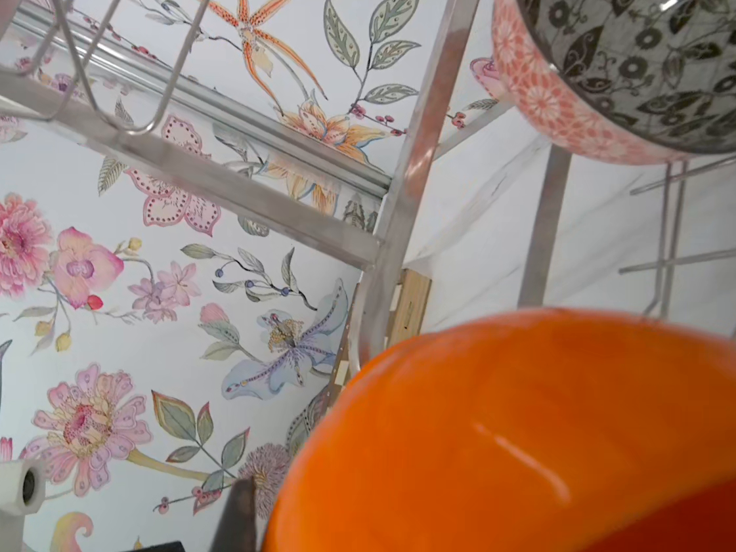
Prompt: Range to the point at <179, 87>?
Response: 24.0 inches

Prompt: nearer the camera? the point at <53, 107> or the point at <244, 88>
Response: The point at <53, 107>

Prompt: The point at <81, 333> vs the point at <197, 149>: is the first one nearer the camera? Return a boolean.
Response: True

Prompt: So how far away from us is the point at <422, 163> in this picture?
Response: 7.9 inches

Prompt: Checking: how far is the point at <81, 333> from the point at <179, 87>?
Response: 14.3 inches

